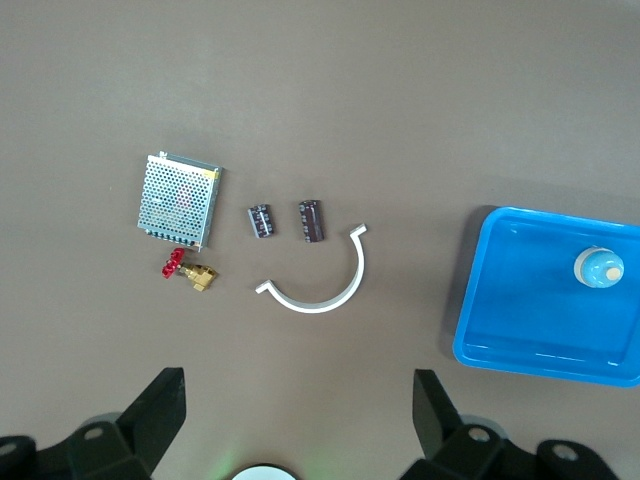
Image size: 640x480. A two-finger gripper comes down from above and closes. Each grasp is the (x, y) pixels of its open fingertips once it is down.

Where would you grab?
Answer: [[323, 288], [342, 313]]

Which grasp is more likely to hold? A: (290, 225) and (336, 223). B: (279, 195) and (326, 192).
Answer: A

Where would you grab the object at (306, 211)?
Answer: [[296, 223], [326, 217]]

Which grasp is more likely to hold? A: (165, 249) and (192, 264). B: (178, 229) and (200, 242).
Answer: A

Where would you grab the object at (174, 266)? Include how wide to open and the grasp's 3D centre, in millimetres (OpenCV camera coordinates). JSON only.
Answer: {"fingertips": [[167, 255], [189, 265]], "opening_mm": 37, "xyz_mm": [-230, 25, 614]}

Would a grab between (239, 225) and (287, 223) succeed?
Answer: Yes

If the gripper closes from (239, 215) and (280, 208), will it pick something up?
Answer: Yes

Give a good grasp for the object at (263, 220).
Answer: [[247, 223], [276, 215]]

